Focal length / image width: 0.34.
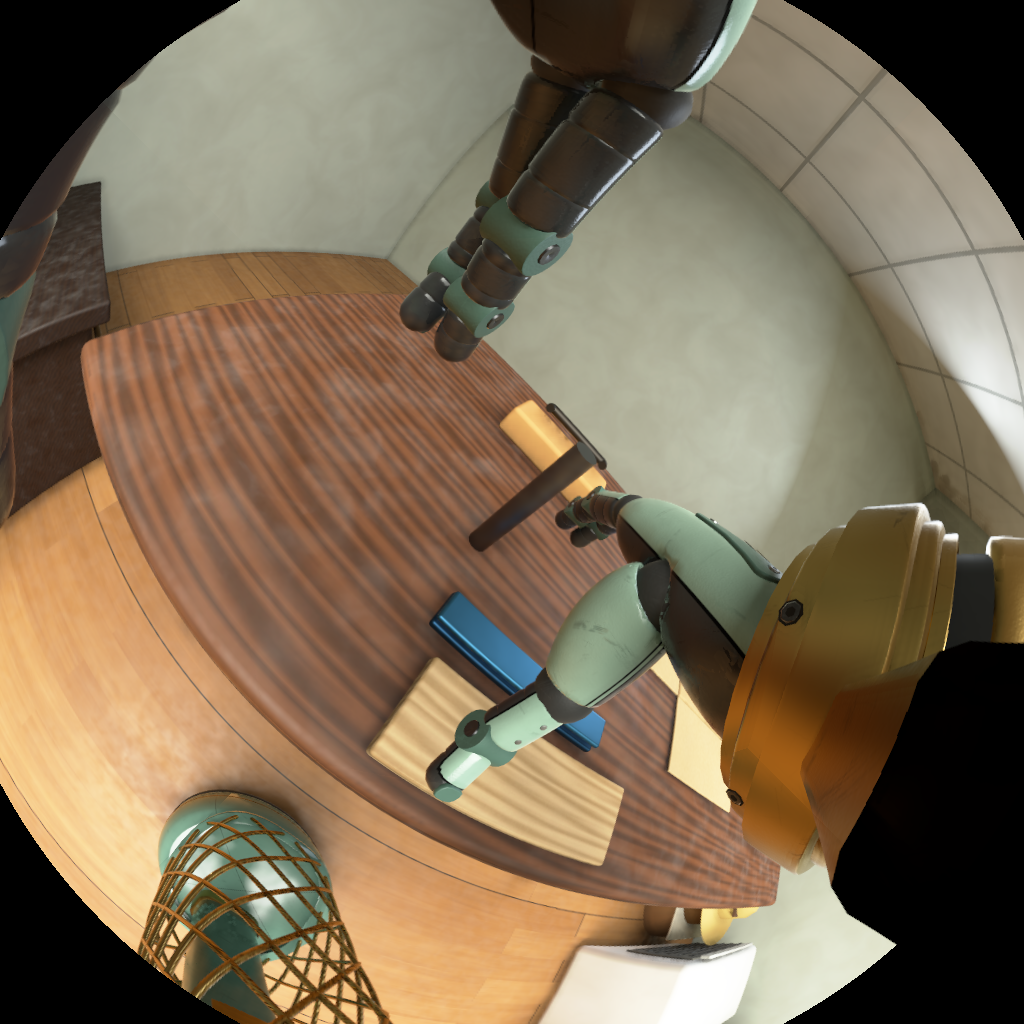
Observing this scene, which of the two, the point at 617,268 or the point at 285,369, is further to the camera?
the point at 617,268

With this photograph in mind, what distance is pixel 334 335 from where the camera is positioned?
325 millimetres

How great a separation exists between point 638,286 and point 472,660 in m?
2.648

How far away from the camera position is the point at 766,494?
91.07 inches

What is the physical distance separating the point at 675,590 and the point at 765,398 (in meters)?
2.806

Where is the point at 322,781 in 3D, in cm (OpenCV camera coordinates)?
(-48.4, 68.8, 61.0)

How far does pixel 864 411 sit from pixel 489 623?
3201 millimetres

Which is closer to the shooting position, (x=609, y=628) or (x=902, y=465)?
(x=609, y=628)

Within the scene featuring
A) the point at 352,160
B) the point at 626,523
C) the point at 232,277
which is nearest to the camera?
the point at 626,523

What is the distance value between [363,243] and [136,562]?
9.553 ft

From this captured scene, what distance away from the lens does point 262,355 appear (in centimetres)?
24.4

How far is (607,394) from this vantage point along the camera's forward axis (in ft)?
8.223

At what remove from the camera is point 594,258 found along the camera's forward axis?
6.655 ft

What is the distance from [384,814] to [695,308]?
3069 mm

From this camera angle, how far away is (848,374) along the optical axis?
62.79 inches

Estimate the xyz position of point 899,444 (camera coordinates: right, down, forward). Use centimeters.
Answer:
(319.7, -55.7, 154.7)

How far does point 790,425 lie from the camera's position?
2.000 meters

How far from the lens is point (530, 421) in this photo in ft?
1.379

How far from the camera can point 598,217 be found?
6.061 feet

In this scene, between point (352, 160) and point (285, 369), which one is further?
point (352, 160)

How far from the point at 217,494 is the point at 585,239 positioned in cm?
277.7

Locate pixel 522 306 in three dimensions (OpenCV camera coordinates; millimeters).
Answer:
(82, -1607, 2407)

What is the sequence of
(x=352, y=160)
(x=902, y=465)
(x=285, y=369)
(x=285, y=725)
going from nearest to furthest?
(x=285, y=725) < (x=285, y=369) < (x=352, y=160) < (x=902, y=465)
